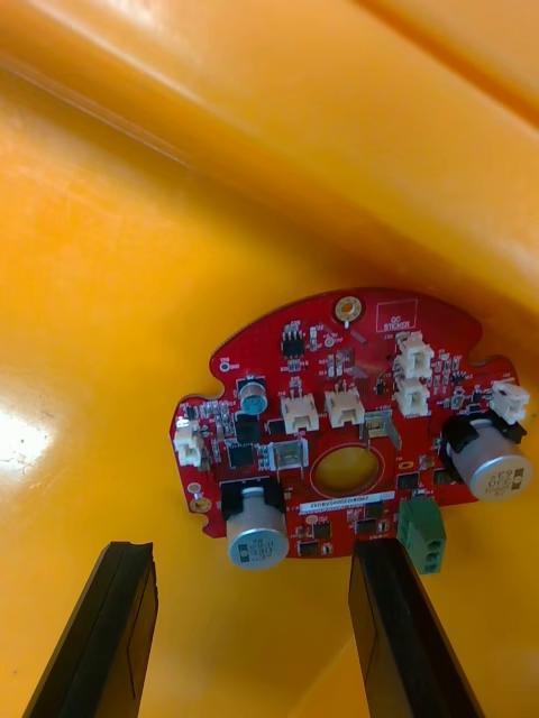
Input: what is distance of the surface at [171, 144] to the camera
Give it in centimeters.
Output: 9.6 centimeters.
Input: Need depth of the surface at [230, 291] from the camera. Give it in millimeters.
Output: 111 millimeters.
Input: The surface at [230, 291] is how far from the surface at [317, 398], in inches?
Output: 1.4 inches.
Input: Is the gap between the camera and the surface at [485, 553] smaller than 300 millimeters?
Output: Yes.
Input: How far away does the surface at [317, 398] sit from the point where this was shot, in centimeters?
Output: 11.0 centimeters.
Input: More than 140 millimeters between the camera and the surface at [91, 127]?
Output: No.
